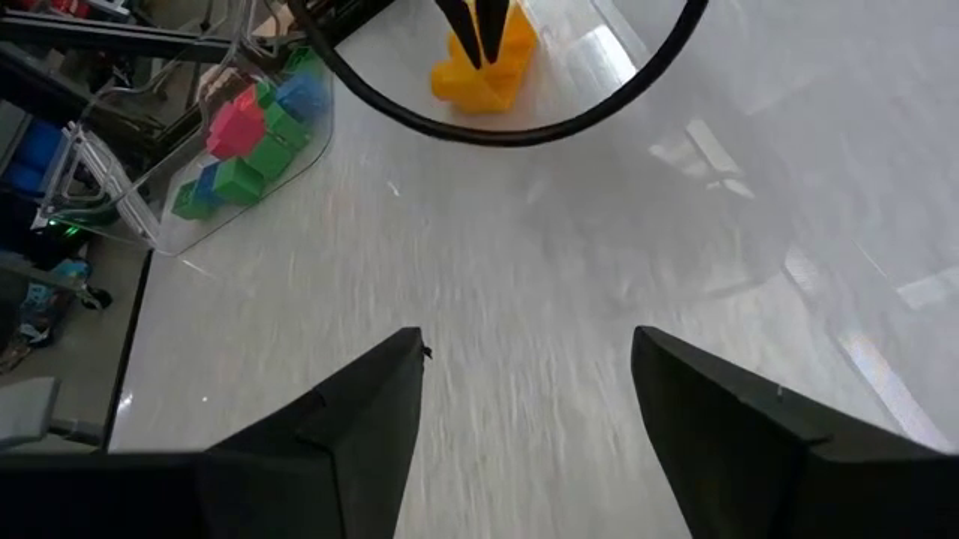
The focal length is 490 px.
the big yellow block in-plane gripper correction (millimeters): 9 left, then 54 up
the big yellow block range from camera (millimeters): 329
